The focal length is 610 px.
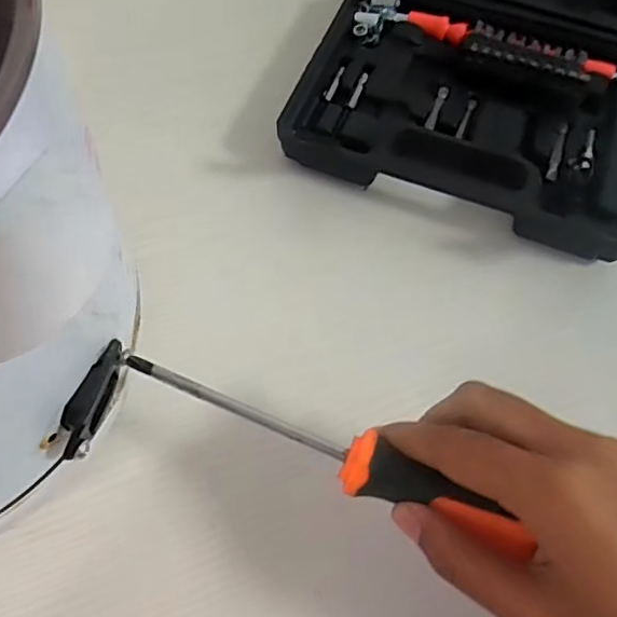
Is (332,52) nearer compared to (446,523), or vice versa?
(446,523)

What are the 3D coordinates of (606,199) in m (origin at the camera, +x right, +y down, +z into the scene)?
(0.163, -0.060, 0.347)

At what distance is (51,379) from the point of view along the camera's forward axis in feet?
0.682

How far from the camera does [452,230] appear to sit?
1.191ft

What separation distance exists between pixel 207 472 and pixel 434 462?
0.375 ft

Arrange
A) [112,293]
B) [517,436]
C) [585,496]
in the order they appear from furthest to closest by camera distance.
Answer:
[112,293]
[517,436]
[585,496]

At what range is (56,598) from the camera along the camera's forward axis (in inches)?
9.75

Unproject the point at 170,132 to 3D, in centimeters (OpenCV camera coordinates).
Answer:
(-8.7, -11.1, 37.6)

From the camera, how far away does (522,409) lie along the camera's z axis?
20.9 cm

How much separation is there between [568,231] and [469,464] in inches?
7.16

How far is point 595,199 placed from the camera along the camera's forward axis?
1.133 feet

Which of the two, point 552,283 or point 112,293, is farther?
point 552,283

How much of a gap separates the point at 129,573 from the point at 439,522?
0.449ft

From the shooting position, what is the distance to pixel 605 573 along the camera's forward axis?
175 millimetres

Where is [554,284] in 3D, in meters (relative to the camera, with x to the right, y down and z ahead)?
(0.142, -0.014, 0.362)

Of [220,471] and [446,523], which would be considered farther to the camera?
[220,471]

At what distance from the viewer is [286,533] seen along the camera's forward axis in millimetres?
267

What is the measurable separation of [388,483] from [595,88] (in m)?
0.308

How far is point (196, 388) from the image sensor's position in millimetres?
231

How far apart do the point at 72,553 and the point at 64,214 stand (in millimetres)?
176

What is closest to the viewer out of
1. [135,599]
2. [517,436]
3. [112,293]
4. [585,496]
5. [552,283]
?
[585,496]

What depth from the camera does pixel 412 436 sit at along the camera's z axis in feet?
0.724
